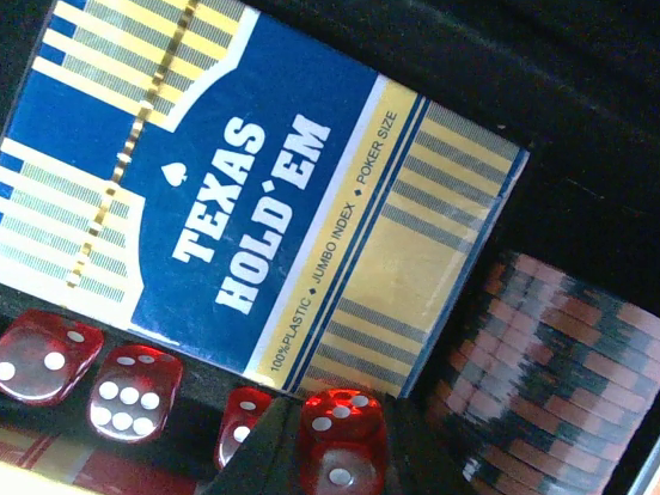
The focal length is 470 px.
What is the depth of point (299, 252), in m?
0.090
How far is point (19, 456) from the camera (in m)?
0.092
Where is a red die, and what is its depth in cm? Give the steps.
Location: (44, 352)
Edges: (6, 330), (78, 380)
Size in the image = √((78 − 6)² + (380 − 330)²) = 88 px
True size ≈ 1.7 cm
Distance = focal length × true size ÷ size in the image = 470 × 1.7 ÷ 88 = 9.1 cm
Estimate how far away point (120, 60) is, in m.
0.082
